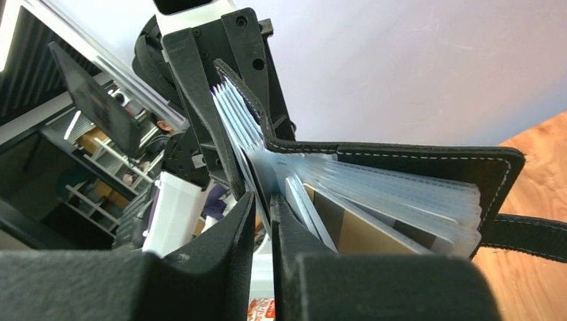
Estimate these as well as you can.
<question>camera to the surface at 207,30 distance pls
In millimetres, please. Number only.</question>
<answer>209</answer>
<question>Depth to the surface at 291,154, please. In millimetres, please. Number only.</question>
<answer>120</answer>
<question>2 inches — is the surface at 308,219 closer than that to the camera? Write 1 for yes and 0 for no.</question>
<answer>0</answer>
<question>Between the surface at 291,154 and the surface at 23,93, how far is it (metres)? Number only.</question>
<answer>4.60</answer>
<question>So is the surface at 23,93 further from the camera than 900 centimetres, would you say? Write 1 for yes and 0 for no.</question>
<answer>0</answer>
